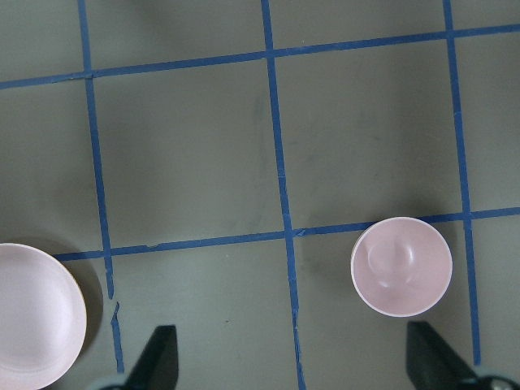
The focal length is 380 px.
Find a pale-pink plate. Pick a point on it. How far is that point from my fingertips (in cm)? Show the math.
Where the fingertips would meet: at (289, 332), depth ≈ 16.0 cm
Pale-pink plate: at (401, 266), depth ≈ 49.4 cm
Forward = object depth − fingertip depth = 49.4 − 16.0 = 33.4 cm
Right of the fingertips ≈ 17.2 cm
Down from the fingertips ≈ 3.4 cm
Total distance = √(forward² + right² + down²) = √(33.4² + 17.2² + 3.4²) = 37.7 cm
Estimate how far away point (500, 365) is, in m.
0.498
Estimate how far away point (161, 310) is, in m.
0.501
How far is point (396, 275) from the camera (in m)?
0.495
